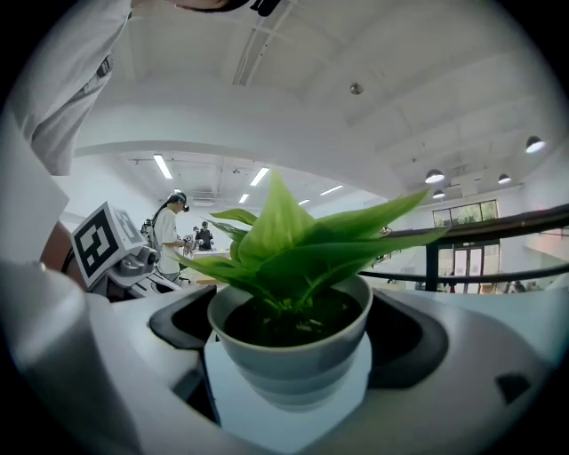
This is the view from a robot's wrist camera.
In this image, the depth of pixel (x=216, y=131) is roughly 123 cm.
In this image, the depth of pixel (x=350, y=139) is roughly 264 cm.
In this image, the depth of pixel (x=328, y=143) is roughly 224 cm.
